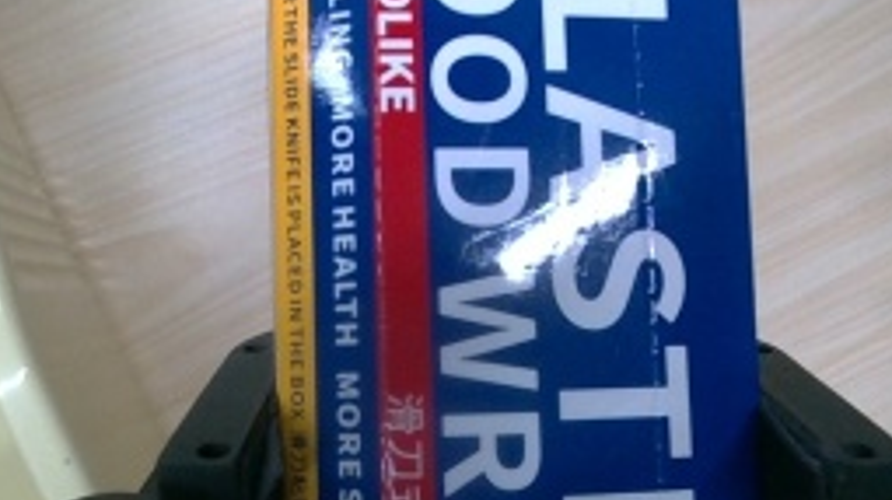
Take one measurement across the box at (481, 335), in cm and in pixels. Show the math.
True size ≈ 5.3 cm
Endpoints: (276, 340), (752, 330)
Size in the image = √((752 - 276)² + (340 - 330)²) = 476 px
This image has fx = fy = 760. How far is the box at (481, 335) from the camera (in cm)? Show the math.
Distance from the camera = focal length × true size / size in the image = 760 × 5.3 / 476 = 8.5 cm
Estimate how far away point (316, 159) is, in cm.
8.4
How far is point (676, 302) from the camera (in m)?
0.084
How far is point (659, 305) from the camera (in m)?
0.084
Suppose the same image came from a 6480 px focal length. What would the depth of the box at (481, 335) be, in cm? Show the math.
Distance from the camera = focal length × true size / size in the image = 6480 × 5.3 / 476 = 72.2 cm
